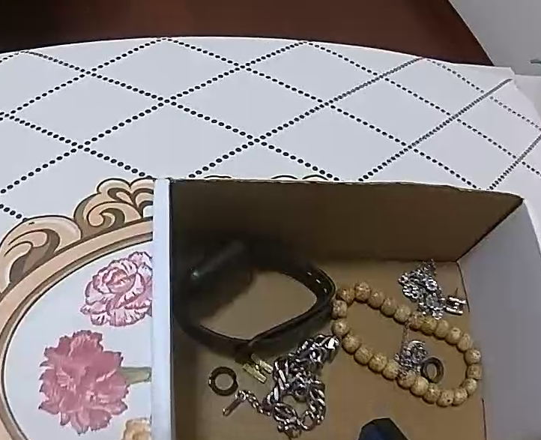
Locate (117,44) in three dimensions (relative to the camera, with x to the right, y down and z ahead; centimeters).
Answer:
(-10.6, -13.3, 31.0)

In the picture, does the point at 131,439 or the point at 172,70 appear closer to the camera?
the point at 131,439

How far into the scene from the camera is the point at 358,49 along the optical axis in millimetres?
352

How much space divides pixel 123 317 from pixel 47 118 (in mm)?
146

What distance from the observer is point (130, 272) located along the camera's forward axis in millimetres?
226

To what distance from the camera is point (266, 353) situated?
0.692 feet

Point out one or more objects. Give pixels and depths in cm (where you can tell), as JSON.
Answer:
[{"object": "wooden bead bracelet", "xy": [410, 333]}, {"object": "cardboard box", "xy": [530, 303], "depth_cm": 20.0}]

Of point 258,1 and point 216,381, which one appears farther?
point 258,1

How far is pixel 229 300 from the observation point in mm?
225

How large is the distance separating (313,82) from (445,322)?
18.4 centimetres

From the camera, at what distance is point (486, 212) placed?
0.22 meters

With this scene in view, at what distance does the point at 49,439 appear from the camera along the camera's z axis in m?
0.18

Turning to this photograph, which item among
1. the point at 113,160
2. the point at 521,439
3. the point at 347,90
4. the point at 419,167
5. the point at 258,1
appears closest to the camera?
the point at 521,439

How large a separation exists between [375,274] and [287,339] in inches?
2.62

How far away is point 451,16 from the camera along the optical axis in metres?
1.17

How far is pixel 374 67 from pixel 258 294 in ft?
0.70

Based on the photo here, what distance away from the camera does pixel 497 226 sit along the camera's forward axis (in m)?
0.23

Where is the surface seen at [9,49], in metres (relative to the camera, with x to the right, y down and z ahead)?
(-0.585, -0.431, 0.911)
